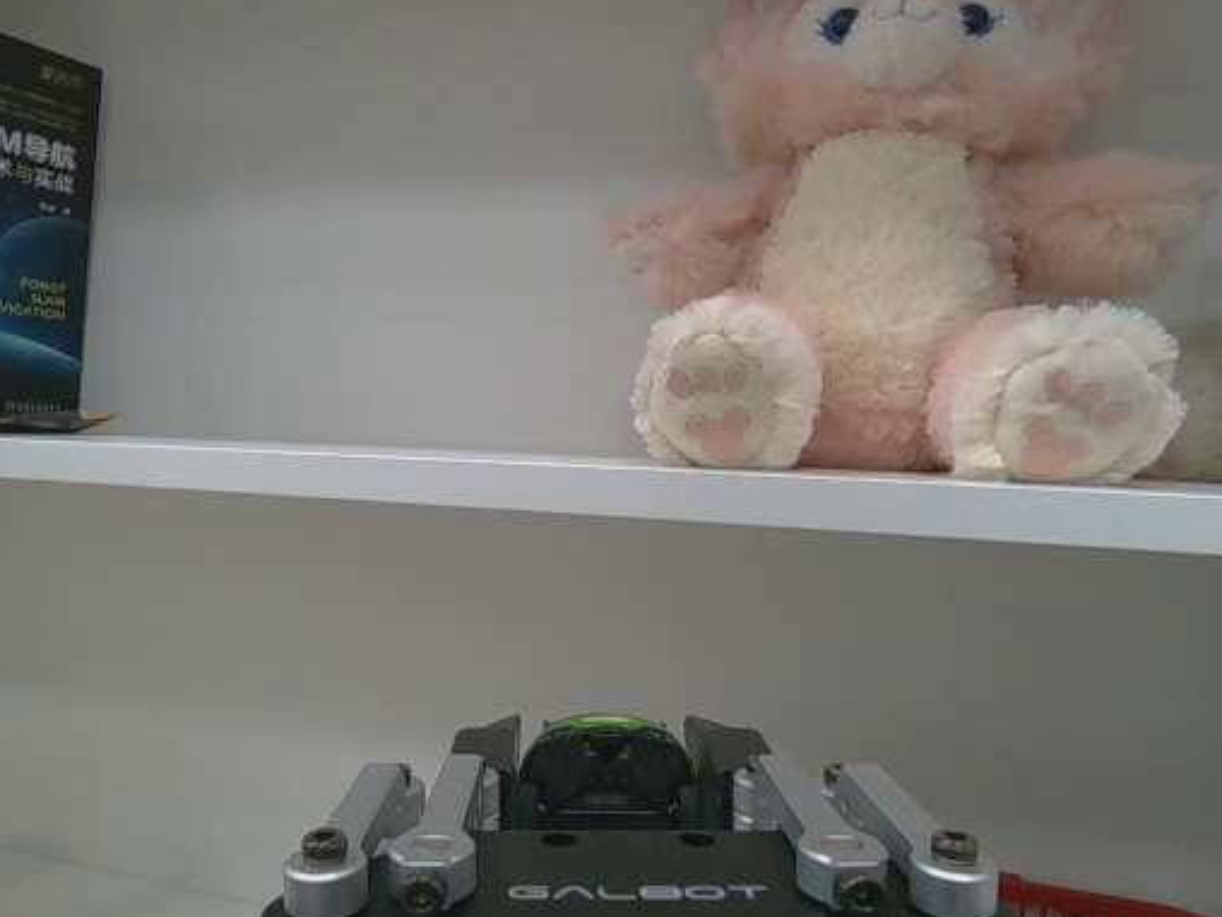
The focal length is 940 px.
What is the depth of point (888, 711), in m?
0.55
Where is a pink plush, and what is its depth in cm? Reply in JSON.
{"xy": [903, 92], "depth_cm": 40.2}
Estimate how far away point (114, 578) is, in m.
0.71
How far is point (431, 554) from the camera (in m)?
0.62
